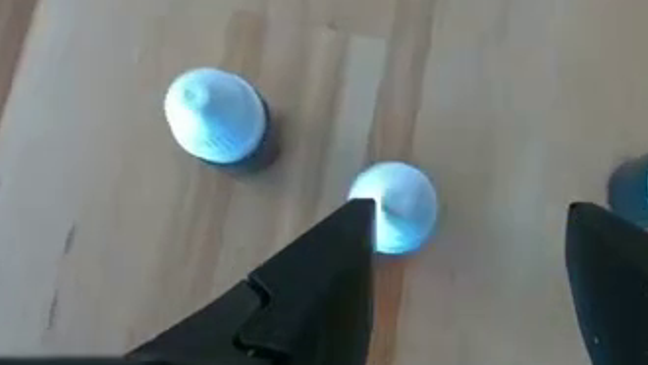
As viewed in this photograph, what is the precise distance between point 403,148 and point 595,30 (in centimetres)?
6.2

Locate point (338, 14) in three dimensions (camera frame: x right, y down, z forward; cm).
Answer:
(0.4, -4.4, 16.5)

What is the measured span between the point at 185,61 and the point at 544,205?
0.321 ft

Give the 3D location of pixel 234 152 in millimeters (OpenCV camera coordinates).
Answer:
(-17, -6, 131)

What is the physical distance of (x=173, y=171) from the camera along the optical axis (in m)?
0.16

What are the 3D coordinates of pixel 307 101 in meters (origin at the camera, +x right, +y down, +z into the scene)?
(-0.004, -0.021, 0.163)

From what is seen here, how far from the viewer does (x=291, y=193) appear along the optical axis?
0.526 feet

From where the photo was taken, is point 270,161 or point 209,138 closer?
point 209,138

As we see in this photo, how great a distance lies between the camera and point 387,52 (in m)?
0.16

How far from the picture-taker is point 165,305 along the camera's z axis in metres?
0.16

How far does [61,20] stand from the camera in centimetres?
16.9

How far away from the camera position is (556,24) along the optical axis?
0.528 feet

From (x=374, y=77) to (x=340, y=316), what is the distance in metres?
0.10

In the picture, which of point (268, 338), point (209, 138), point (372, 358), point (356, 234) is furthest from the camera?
point (372, 358)

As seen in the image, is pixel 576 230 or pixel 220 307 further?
pixel 576 230

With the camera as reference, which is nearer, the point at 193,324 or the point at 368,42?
the point at 193,324

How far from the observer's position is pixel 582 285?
9.5 centimetres

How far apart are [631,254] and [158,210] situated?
0.11 m

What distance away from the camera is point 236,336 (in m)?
0.06

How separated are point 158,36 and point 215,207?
0.151 feet

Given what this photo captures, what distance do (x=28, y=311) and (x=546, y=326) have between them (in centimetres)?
12.2

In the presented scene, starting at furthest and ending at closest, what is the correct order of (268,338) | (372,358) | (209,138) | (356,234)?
(372,358) > (209,138) > (356,234) > (268,338)

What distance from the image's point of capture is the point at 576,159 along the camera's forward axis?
0.514 feet
